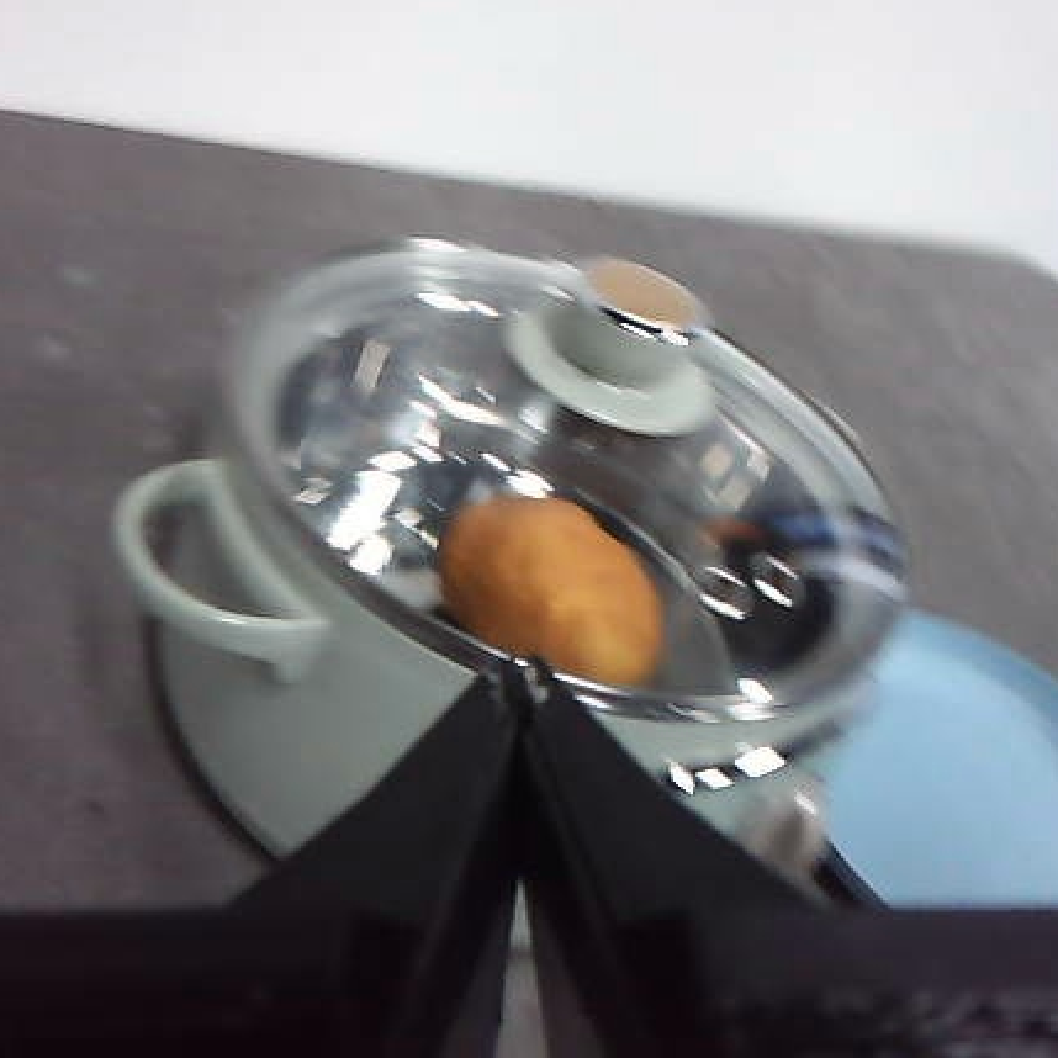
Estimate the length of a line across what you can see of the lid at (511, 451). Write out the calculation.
Actual size ≈ 23.3 cm
Opposite edges: (233, 362), (900, 576)
Apparent size = √((900 - 233)² + (576 - 362)²) = 700 px
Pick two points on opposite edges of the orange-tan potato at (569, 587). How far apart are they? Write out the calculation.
Actual size ≈ 8.6 cm
Opposite edges: (441, 543), (663, 619)
Apparent size = √((663 - 441)² + (619 - 543)²) = 235 px
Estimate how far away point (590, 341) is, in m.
0.34
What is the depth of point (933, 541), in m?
0.67
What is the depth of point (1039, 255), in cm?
124.5
